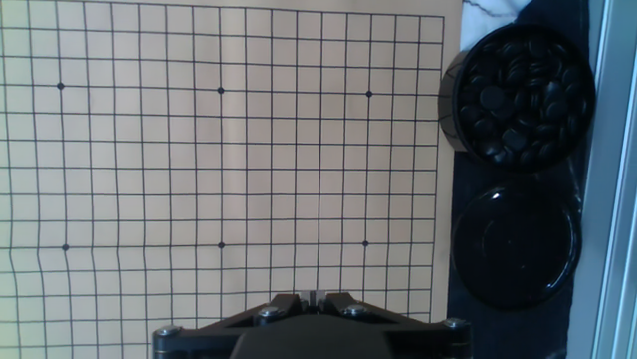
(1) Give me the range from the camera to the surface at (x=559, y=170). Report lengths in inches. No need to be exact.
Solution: Around 17 inches.
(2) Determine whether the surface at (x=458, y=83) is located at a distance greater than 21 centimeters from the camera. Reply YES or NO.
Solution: YES.
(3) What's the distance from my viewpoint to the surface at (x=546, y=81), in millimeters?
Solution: I'd estimate 392 millimeters.
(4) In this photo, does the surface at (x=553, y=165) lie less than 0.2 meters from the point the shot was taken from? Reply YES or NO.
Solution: NO.
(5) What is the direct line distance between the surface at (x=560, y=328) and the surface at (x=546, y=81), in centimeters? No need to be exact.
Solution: approx 25 centimeters
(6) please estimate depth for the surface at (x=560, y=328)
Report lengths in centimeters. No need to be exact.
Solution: 46 centimeters, roughly.
